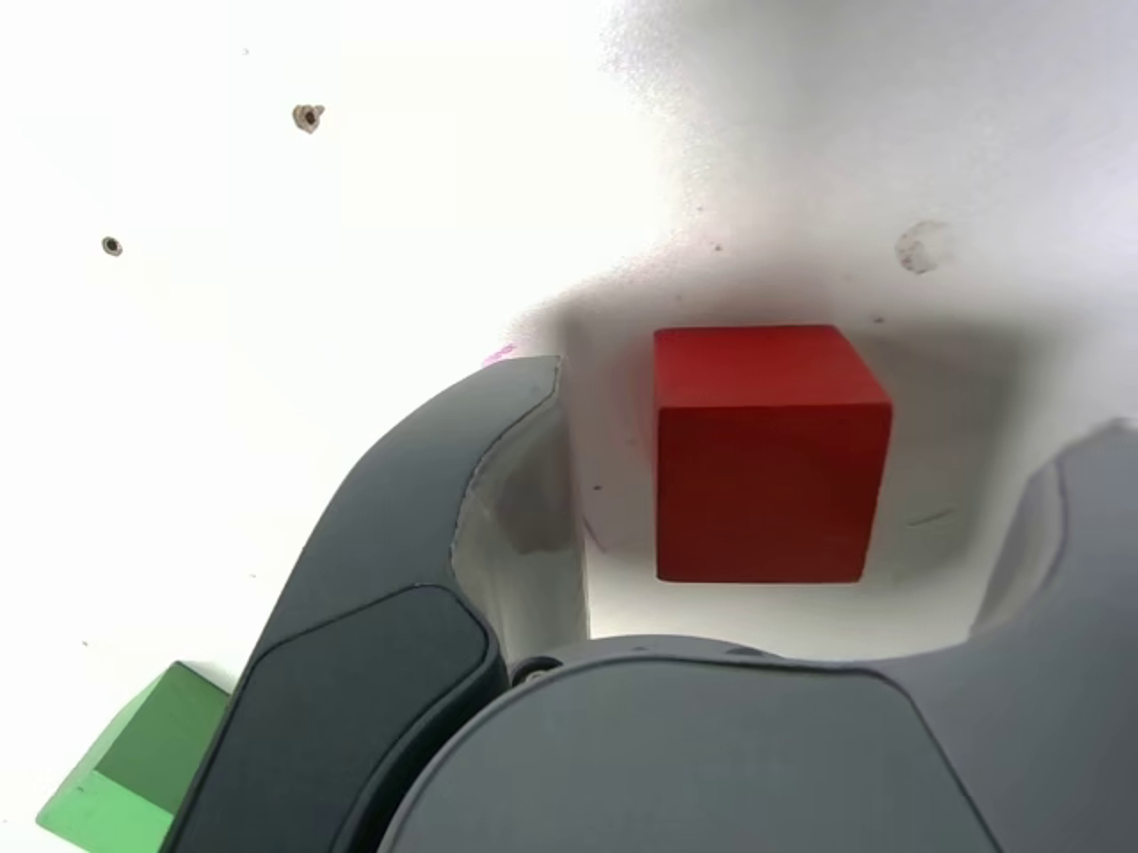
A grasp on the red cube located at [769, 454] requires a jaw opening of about four centimetres.
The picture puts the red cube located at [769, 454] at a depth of twelve centimetres.
